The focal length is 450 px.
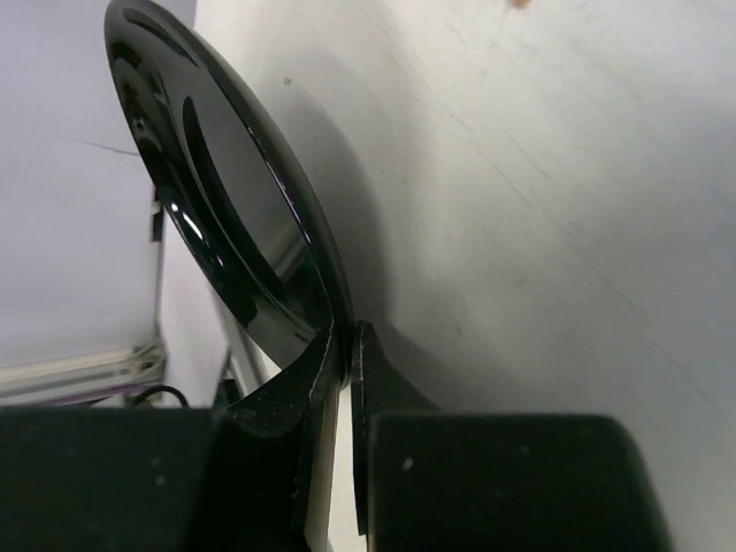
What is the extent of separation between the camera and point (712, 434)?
74 millimetres

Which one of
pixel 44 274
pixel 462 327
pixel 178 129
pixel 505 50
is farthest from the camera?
pixel 44 274

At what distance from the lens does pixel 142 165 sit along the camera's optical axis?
412mm

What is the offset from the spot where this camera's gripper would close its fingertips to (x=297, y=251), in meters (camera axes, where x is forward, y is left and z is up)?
(0.016, 0.020, 0.028)

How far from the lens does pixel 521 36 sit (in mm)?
97

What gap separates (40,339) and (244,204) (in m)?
0.456

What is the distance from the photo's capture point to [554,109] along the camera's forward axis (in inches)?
3.62

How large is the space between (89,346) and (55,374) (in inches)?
1.74

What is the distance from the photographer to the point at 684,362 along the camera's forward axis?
77mm

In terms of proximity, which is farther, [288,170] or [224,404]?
[224,404]

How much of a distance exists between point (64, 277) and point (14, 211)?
96 mm

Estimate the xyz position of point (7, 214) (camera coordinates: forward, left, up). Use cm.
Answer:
(38.7, 31.4, 5.9)

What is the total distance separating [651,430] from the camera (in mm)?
82

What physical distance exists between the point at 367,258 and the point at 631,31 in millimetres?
97

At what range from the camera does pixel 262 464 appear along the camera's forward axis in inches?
1.79

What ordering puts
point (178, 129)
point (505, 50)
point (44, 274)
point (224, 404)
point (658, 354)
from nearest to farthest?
point (658, 354) → point (505, 50) → point (178, 129) → point (224, 404) → point (44, 274)

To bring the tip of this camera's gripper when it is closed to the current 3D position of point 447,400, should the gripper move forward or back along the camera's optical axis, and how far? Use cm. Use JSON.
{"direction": "back", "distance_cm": 2.1}

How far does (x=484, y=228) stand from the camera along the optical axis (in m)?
0.111

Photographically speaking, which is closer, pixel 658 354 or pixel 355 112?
pixel 658 354

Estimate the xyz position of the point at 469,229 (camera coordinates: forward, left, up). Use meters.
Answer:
(0.115, -0.026, 0.014)

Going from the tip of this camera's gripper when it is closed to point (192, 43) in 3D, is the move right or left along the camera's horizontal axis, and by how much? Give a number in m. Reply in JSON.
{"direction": "left", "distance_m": 0.039}

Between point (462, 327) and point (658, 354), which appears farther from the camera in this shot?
point (462, 327)

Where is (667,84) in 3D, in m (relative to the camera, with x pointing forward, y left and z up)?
(0.075, -0.050, 0.033)

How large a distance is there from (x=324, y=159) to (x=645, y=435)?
136mm

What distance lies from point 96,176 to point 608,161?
1.423ft

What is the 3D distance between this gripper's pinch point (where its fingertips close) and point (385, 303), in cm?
1.6

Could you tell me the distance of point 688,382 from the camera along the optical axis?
0.251 ft
